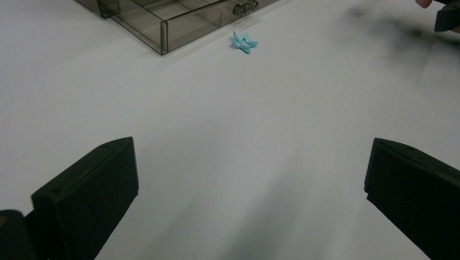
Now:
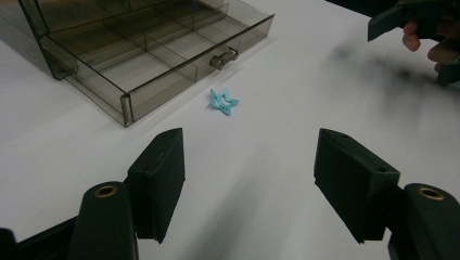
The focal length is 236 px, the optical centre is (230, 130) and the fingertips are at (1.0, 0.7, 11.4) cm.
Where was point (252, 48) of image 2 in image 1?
[271, 5]
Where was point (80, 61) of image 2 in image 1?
[123, 2]
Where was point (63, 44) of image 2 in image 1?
out of view
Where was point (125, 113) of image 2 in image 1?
[162, 41]
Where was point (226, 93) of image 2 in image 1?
[246, 37]
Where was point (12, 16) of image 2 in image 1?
out of view
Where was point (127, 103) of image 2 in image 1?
[165, 30]
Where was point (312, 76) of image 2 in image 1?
[326, 30]
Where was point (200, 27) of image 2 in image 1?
out of view
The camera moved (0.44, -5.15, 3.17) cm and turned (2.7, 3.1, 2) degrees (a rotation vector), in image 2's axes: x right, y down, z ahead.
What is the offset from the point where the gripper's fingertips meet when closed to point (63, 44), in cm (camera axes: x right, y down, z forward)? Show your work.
In image 1: out of view, so can't triangulate
Depth ≈ 21.9 cm
Right of the camera = (x - centre x) * depth / focal length = (63 - 230) * 21.9 / 236 = -15.5 cm
Down from the camera = (y - centre y) * depth / focal length = (44 - 130) * 21.9 / 236 = -8.0 cm
From the fingertips = (right, down, depth) - fingertips = (-15.5, -8.0, 21.9) - (1.0, 0.7, 11.4) = (-16.5, -8.7, 10.5) cm
If I closed now, would that point be between the fingertips? no
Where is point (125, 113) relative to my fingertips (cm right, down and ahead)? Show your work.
In image 1: (162, 41)
Lens distortion: small
Without the rotation = (162, 41) rotated by (-2.7, -3.1, -2) degrees = (146, 55)
Parallax in y = 55 - 113 = -58 px
Pixels from centre = 55 - 130 = -75 px
Depth = (focal length * move down - pixels from centre * move ahead) / parallax = (236 * (-5.15) - (-75) * 3.17) / (-58) = (-1215.4 - (-237.75)) / (-58) = -977.65 / (-58) = 16.9 cm
Right of the camera = (x - centre x) * depth / focal length = (125 - 230) * 16.9 / 236 = -7.5 cm
Down from the camera = (y - centre y) * depth / focal length = (113 - 130) * 16.9 / 236 = -1.2 cm
From the fingertips = (right, down, depth) - fingertips = (-7.5, -1.2, 16.9) - (1.0, 0.7, 11.4) = (-8.5, -1.9, 5.5) cm
If I closed now, would that point be between the fingertips? no
